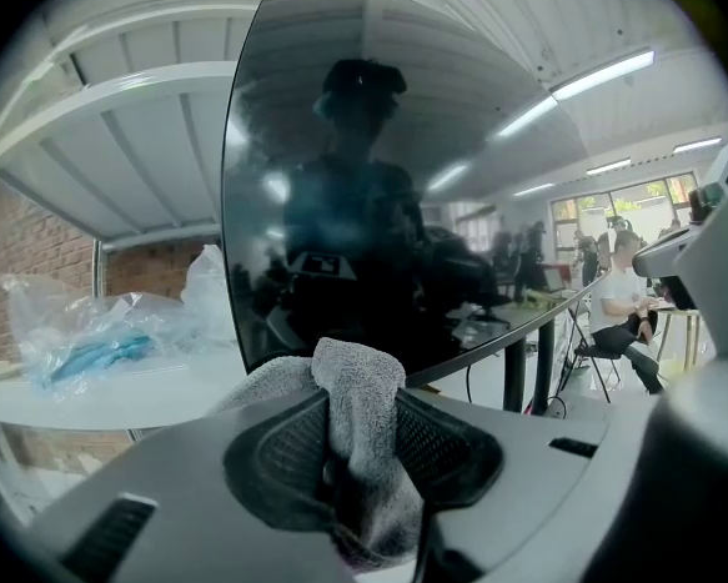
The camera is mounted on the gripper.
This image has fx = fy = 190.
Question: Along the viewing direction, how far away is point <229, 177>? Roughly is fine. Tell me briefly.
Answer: It's about 9 centimeters away.

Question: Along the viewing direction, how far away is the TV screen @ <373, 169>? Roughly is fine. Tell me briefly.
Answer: It's about 11 centimeters away.

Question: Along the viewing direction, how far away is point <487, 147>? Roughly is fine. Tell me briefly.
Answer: It's about 15 centimeters away.

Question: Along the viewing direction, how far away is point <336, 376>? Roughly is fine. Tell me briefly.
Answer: It's about 9 centimeters away.

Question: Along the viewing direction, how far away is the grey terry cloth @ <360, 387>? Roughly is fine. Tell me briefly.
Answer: It's about 8 centimeters away.

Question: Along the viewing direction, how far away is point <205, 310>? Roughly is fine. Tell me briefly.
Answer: It's about 25 centimeters away.

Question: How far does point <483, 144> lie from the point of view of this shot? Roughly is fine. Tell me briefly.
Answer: That's 15 centimeters.

